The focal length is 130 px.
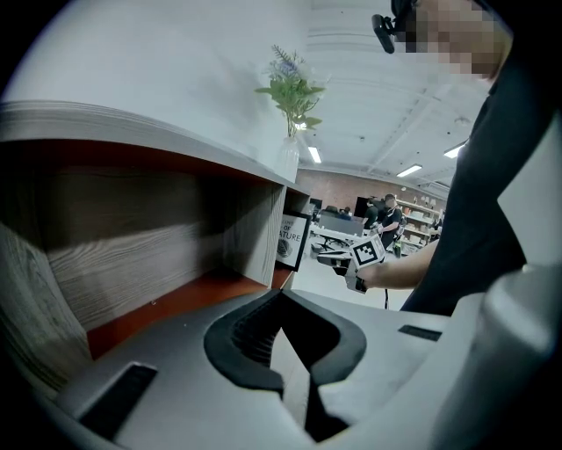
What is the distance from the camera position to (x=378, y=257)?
28.7 cm

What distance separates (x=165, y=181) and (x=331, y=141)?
3.913 metres

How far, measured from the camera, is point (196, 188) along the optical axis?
0.684ft

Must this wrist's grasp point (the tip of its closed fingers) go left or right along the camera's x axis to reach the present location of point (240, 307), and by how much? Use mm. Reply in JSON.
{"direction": "left", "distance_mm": 35}

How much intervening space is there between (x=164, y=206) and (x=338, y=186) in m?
4.963

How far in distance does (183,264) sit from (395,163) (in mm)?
4946

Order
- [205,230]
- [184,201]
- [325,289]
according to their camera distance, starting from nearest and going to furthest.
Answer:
[184,201]
[205,230]
[325,289]

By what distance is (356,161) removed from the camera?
3861 mm

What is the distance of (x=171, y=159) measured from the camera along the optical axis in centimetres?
7.8

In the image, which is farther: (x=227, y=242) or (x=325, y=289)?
(x=325, y=289)

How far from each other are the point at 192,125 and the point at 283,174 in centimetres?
22.3

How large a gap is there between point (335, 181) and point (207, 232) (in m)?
4.908

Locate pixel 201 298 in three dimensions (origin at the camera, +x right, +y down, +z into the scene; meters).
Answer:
(-0.138, 0.128, 0.195)

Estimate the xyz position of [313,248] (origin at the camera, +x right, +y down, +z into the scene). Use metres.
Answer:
(0.768, 0.528, 2.948)

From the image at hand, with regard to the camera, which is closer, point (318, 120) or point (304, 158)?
point (318, 120)

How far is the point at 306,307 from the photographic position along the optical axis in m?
0.078

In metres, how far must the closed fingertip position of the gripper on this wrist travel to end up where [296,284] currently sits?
1.987

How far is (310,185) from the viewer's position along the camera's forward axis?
4670 millimetres

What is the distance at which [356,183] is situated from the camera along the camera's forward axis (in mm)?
4195

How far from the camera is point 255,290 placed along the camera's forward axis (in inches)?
9.72

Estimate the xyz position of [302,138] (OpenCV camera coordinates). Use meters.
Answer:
(0.567, -2.213, 3.005)

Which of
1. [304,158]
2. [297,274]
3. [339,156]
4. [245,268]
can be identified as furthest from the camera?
[304,158]

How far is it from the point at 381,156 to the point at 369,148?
1.318ft

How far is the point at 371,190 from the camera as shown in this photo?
4069 millimetres

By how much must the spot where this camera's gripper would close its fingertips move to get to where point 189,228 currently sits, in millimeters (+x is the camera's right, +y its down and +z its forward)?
(-171, -48, 101)

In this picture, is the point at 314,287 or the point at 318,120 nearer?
the point at 318,120

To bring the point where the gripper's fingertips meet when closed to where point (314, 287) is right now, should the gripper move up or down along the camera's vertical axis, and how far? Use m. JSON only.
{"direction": "down", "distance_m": 0.892}
